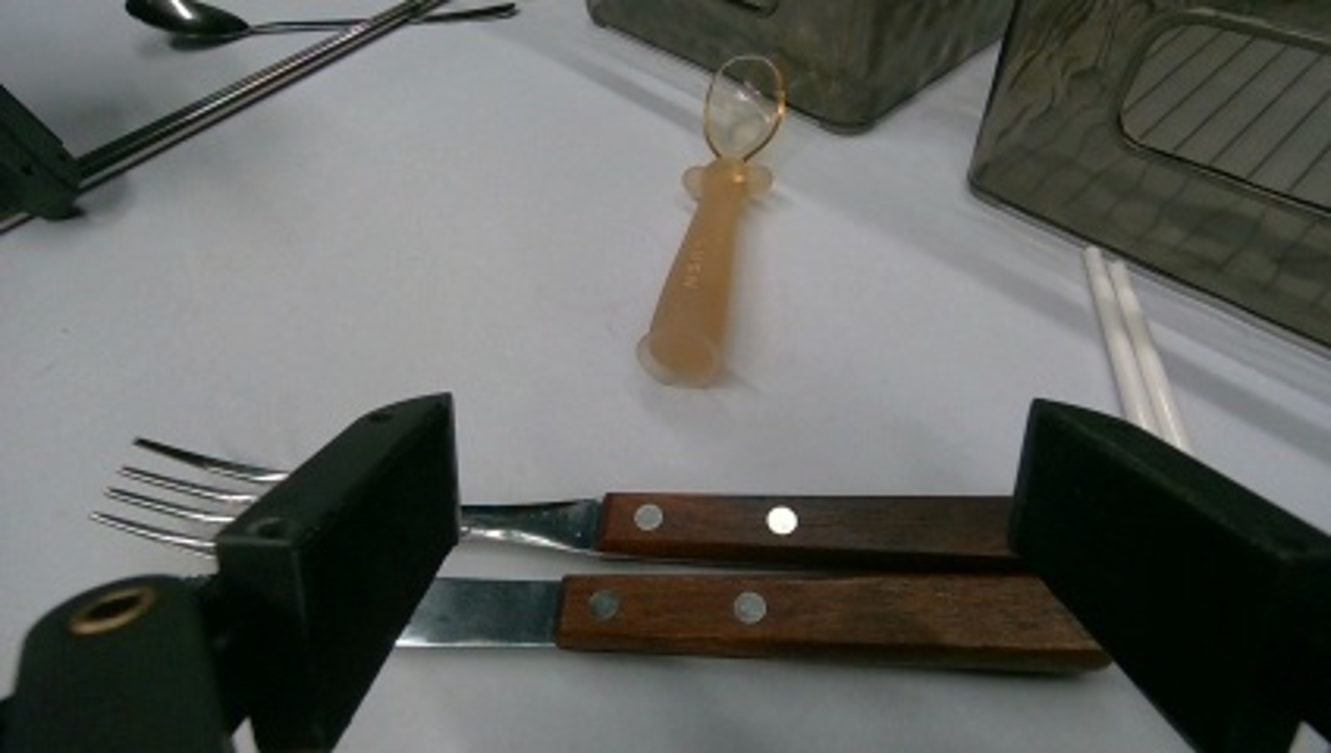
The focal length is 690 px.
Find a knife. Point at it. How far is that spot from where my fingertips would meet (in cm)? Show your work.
Where the fingertips would meet: pixel (719, 416), depth ~ 11.2 cm
Knife: pixel (955, 619), depth ~ 11.9 cm
Ahead = object depth - fingertip depth = 11.9 - 11.2 = 0.7 cm
Right of the fingertips ~ 4.2 cm
Down from the fingertips ~ 3.6 cm
Straight-line distance = sqrt(ahead**2 + right**2 + down**2) = sqrt(0.7**2 + 4.2**2 + 3.6**2) = 5.6 cm
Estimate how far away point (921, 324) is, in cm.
17.5
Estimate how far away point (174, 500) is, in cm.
16.3
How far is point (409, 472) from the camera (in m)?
0.078
